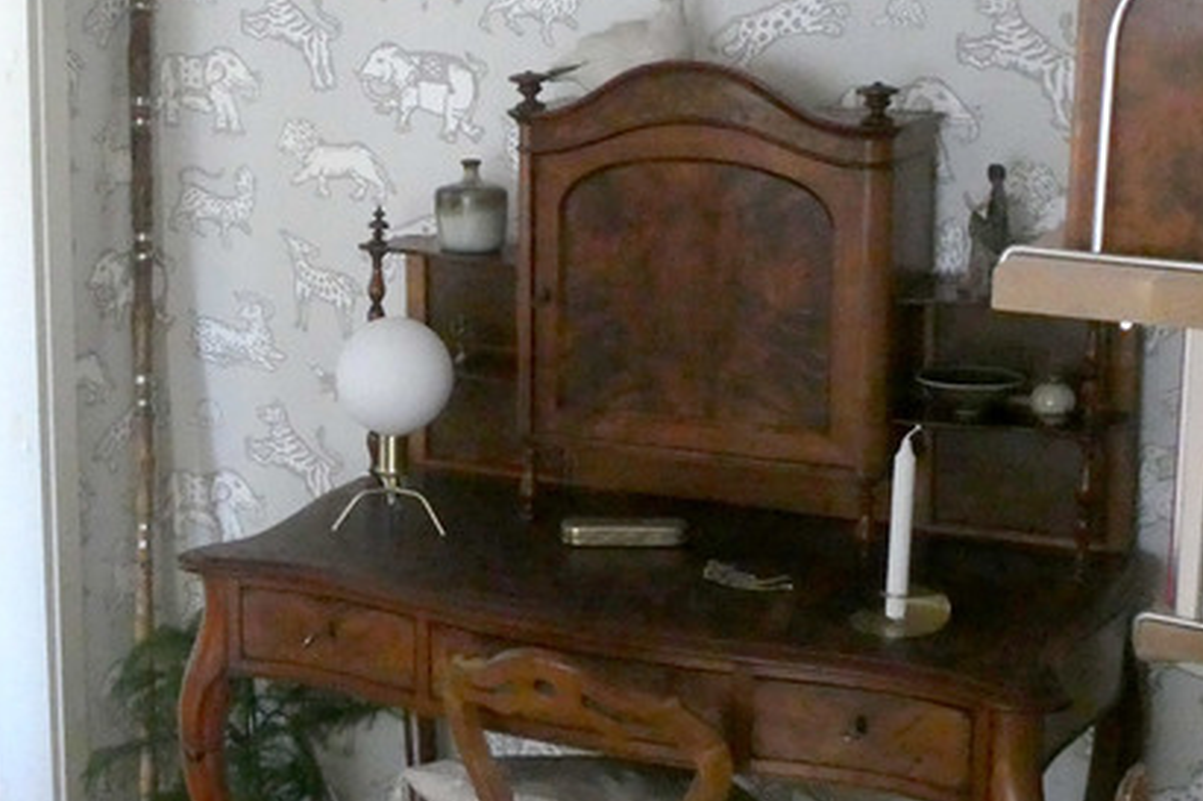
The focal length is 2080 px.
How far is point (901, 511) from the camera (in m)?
2.23
